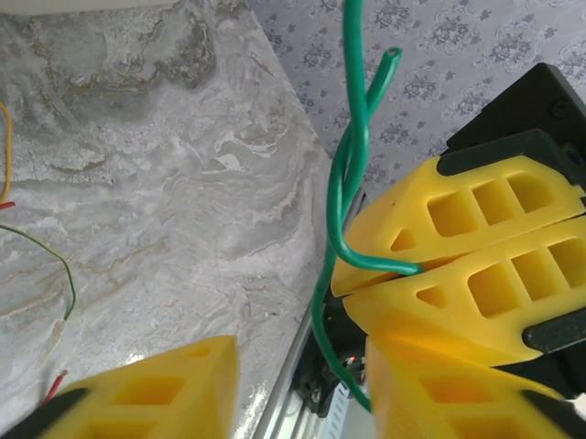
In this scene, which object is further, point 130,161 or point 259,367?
point 259,367

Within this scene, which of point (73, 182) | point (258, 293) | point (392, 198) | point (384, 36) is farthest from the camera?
point (384, 36)

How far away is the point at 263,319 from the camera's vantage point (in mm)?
380

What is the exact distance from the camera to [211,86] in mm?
400

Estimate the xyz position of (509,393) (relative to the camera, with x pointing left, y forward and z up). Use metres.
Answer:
(-0.037, 0.062, -0.030)

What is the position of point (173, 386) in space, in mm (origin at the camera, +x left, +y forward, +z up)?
(25, 71, -33)

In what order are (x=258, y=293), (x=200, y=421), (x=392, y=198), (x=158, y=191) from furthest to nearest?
(x=258, y=293) > (x=158, y=191) > (x=392, y=198) > (x=200, y=421)

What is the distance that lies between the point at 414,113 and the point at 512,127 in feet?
1.654

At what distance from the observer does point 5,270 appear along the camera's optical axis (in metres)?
0.206

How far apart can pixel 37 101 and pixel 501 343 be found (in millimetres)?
297

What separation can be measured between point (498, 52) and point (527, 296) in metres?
0.549

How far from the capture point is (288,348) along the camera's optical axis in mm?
402

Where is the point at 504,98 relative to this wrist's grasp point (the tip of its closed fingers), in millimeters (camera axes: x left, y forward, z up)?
(-70, 29, 77)

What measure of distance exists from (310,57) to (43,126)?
1.483 ft

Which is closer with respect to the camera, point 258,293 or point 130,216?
point 130,216

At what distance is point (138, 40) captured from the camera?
0.327m

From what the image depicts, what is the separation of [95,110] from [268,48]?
32.0cm

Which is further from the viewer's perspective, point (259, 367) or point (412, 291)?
point (259, 367)

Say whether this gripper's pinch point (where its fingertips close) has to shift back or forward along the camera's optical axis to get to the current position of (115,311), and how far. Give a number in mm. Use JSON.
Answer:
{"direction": "forward", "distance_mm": 161}

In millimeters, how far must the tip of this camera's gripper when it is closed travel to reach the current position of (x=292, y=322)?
338

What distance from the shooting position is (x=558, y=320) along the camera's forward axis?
0.254 feet

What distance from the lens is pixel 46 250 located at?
0.226 metres

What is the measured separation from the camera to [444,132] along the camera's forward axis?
0.591 metres

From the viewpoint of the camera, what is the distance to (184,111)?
355mm

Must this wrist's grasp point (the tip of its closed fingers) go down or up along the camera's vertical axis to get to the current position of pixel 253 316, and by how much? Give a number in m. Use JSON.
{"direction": "down", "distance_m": 0.064}

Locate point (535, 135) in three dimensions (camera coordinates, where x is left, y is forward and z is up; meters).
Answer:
(-0.065, 0.097, 0.023)

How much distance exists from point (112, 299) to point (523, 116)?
0.264 meters
